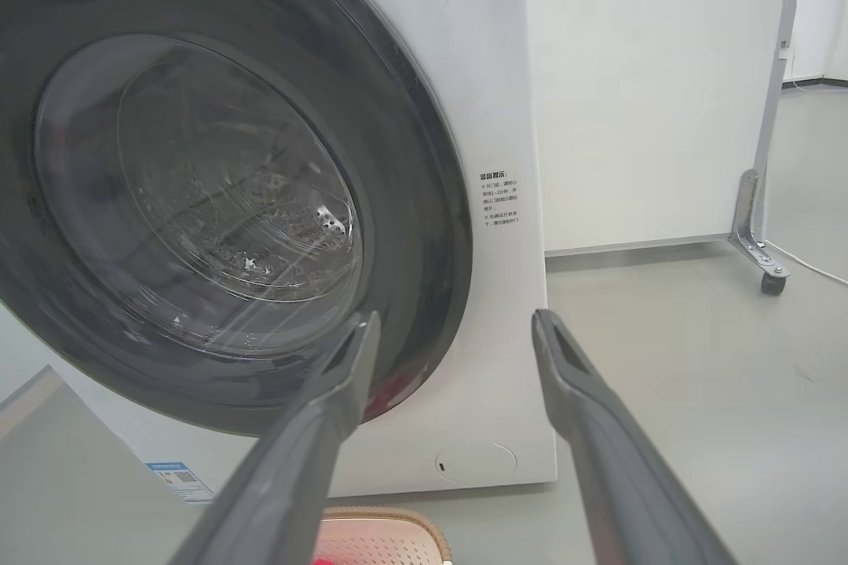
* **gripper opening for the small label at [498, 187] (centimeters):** 3
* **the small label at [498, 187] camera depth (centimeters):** 34
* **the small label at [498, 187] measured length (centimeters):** 5
